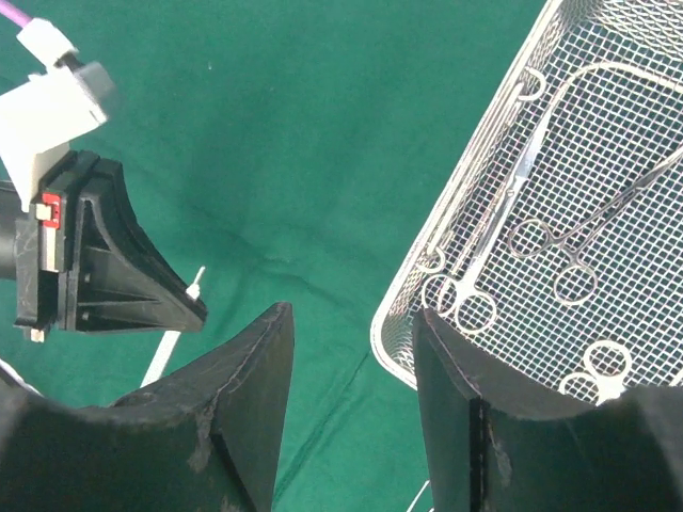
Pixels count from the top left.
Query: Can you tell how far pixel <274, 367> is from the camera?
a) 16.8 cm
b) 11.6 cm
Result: b)
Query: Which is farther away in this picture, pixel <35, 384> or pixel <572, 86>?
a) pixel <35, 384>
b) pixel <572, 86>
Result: a)
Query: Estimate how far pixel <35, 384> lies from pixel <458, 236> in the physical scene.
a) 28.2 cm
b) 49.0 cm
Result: b)
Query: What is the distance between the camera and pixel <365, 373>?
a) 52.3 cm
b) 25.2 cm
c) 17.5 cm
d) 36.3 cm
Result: d)
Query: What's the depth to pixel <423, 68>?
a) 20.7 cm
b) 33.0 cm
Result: b)
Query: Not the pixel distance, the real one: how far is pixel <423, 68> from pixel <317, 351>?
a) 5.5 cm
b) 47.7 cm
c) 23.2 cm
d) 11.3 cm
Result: c)
